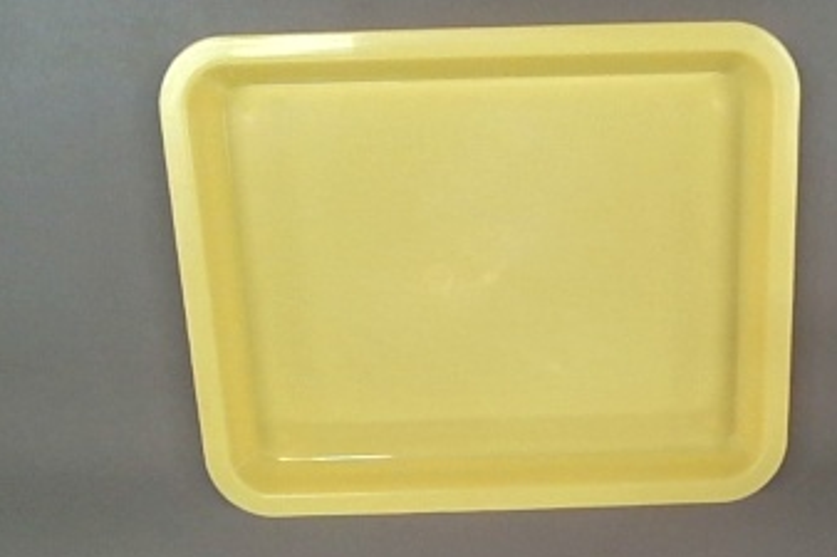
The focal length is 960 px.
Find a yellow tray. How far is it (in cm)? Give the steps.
Pixel: (489, 263)
Endpoints: (181, 278), (793, 261)
Span in pixels = sqrt((793 - 181)**2 + (278 - 261)**2) = 612 px
Physical span ~ 33.1 cm
Depth = focal length * physical span / span in pixels = 960 * 33.1 / 612 = 51.9 cm
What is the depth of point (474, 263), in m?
0.544
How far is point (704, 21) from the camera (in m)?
0.511
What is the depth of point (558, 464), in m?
0.569
